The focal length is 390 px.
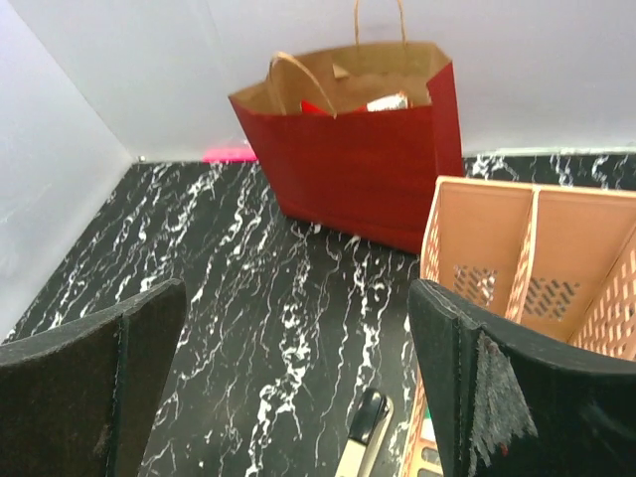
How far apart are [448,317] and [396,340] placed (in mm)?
473

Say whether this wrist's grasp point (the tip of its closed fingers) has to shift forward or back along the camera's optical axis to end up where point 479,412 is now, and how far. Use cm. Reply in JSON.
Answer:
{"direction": "back", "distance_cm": 6.0}

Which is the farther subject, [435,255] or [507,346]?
[435,255]

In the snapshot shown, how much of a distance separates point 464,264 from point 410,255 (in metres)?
0.201

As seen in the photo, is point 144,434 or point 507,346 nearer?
point 507,346

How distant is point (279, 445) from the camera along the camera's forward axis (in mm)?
510

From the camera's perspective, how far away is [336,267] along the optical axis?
2.167ft

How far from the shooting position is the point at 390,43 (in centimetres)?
57.2

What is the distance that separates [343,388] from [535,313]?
10.37 inches

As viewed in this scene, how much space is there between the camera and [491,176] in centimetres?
70.1

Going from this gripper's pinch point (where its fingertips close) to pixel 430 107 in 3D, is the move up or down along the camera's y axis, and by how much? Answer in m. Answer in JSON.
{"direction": "up", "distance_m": 0.165}

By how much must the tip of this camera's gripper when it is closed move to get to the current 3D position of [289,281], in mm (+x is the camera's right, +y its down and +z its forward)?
(-41, 50, 517)

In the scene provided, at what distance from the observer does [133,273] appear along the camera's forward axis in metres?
0.770

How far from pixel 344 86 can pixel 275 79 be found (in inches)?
4.49

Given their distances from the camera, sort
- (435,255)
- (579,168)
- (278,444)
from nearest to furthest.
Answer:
(435,255)
(278,444)
(579,168)

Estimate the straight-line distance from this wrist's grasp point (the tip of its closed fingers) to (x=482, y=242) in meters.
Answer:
0.306

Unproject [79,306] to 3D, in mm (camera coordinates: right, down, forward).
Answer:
(-466, 125, 752)

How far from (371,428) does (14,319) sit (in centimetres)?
74.4

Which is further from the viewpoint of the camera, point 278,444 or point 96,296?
point 96,296

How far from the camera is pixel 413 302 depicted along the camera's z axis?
0.144 metres

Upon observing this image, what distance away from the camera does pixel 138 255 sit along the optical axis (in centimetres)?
79.9

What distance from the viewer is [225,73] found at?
771 millimetres

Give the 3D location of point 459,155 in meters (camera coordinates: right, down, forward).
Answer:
(0.204, -0.125, 0.564)

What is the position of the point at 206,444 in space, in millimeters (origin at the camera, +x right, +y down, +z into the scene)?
(-155, 278, 533)

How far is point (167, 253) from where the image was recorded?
0.780 meters

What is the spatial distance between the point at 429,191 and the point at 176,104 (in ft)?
2.053

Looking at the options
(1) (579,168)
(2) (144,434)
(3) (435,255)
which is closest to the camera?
(2) (144,434)
